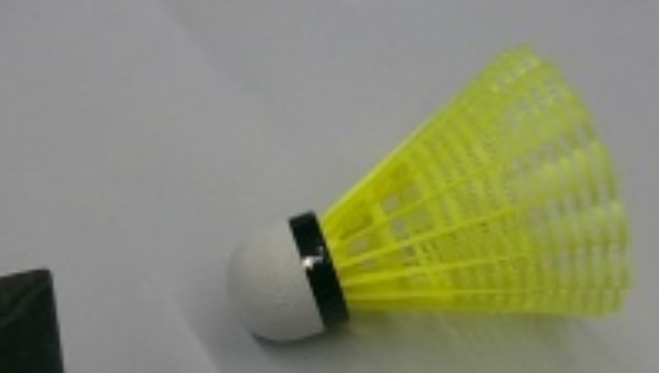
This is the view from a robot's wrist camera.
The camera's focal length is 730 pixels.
I want to know how far pixel column 437, row 191 is from the camera. Answer in centimetres. Number only.
14.6
How far away from the viewer does the yellow skirt at column 497, row 198 sit, in centimetres? Number only.
14.1
In this picture, how far from the camera is pixel column 244, row 301, in centimetres? Number only.
15.7
Please determine how far apart the yellow skirt at column 497, row 198 and pixel column 244, row 301 are. Answer in centimetres. Number only.
5.8
Compute the depth of pixel column 324, row 148 in camera coordinates. Answer in centimetres. Number only.
21.2
Tell me the distance from the camera to pixel column 21, row 241. Answer in centimetres. Number only.
17.9
